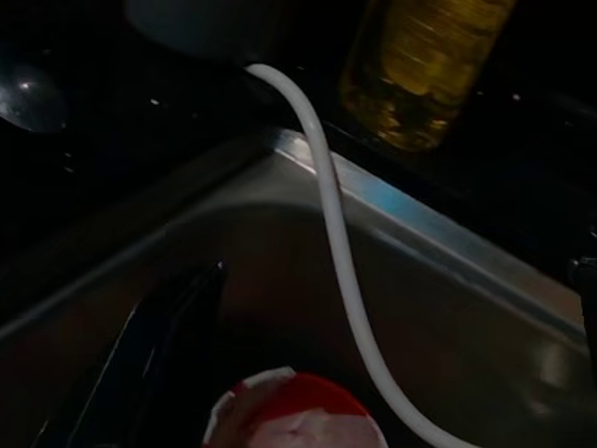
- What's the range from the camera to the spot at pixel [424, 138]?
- About 355 mm.
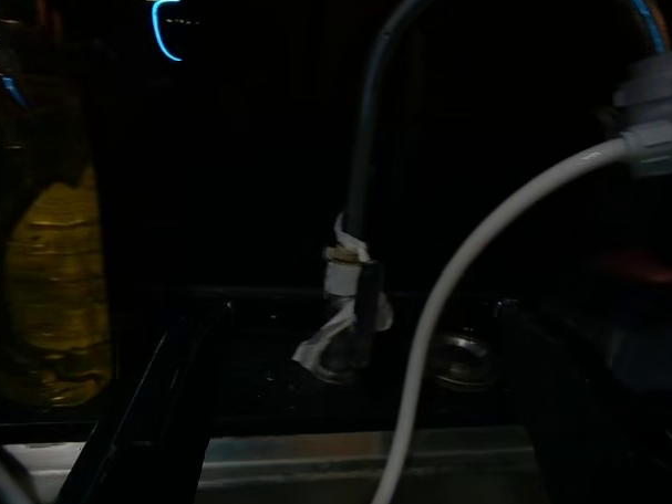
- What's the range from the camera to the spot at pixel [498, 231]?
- About 240 mm.
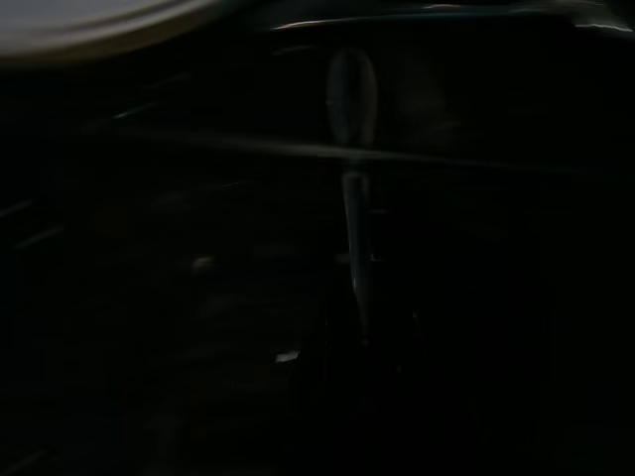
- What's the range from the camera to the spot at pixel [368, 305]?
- About 85 mm.
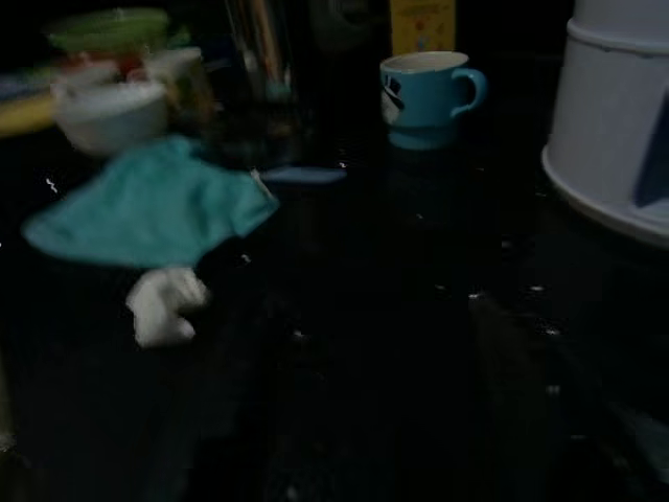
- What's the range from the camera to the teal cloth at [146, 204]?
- About 352 mm.
